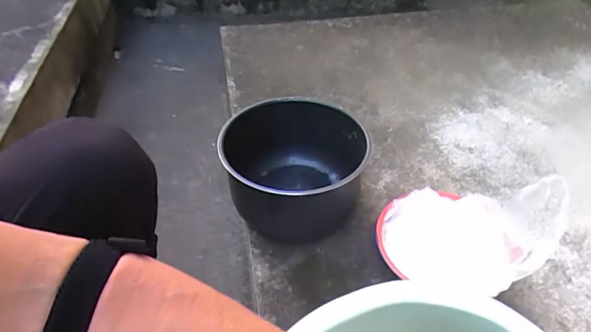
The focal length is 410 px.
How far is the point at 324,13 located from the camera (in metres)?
2.00

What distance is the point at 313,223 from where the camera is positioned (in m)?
0.67

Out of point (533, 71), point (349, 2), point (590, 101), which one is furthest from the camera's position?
point (349, 2)

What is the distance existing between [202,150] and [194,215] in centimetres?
21.4

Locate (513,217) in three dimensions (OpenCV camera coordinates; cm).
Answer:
(27.3, 6.4, 51.2)

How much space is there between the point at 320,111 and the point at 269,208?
0.19 m

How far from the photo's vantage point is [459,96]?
40.05 inches

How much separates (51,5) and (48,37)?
0.14 m

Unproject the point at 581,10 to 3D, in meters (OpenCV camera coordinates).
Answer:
(0.987, -0.538, 1.409)

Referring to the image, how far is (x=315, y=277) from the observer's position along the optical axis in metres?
0.61

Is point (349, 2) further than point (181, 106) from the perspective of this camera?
Yes

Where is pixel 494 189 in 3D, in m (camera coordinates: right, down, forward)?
(0.369, 0.043, 0.756)

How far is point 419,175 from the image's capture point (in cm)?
79.7

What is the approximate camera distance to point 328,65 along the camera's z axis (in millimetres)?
1145

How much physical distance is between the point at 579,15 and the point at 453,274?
1.30m

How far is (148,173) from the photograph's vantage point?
38.4 centimetres

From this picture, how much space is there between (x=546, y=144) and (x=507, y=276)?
19.38 inches

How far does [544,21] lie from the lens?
1.37m

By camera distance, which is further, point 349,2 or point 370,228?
point 349,2

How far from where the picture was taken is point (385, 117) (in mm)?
953

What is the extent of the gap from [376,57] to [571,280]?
0.81 metres

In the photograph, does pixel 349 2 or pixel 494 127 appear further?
pixel 349 2

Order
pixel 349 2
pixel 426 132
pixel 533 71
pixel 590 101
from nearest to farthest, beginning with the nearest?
1. pixel 426 132
2. pixel 590 101
3. pixel 533 71
4. pixel 349 2
